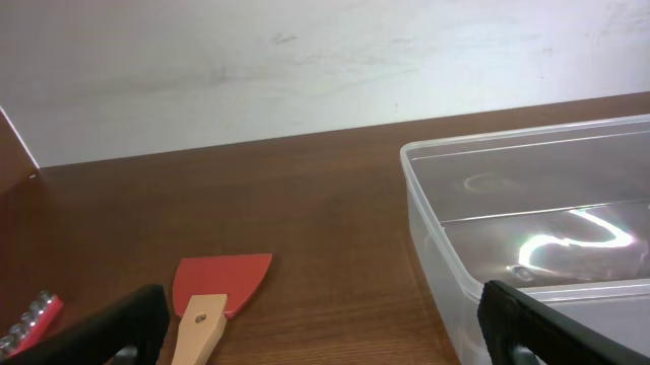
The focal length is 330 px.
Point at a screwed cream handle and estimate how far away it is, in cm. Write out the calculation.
Location: (204, 319)
Endpoints: (179, 325), (222, 334)
Size in the image = √((222 − 179)² + (334 − 325)²) = 44 px
Actual size ≈ 3.6 cm
Depth = focal length × actual size ÷ size in the image = 330 × 3.6 ÷ 44 = 27.0 cm
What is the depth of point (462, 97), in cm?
59.8
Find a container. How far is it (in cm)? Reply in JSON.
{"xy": [529, 197], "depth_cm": 35.1}
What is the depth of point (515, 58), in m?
0.567
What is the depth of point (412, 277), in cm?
30.8
